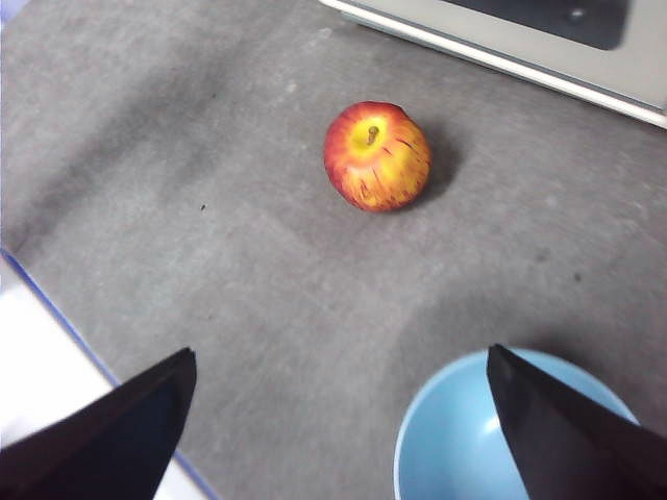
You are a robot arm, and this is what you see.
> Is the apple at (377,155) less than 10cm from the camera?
No.
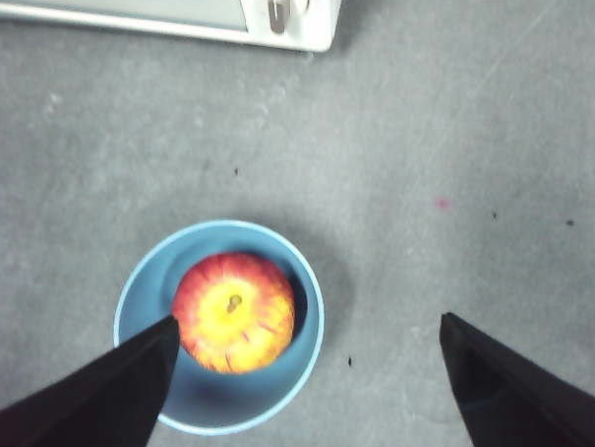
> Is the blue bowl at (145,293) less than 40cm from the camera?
Yes.
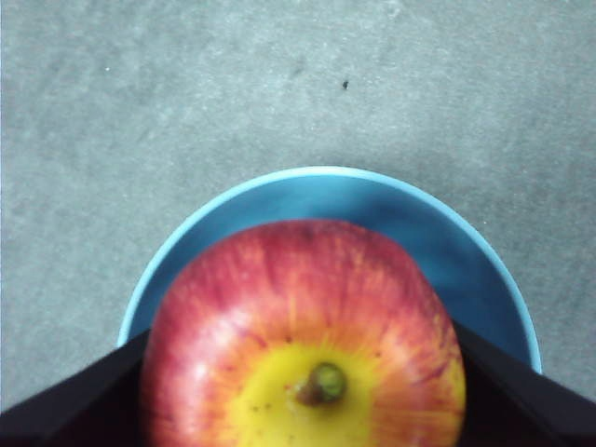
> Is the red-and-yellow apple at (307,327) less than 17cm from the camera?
Yes.
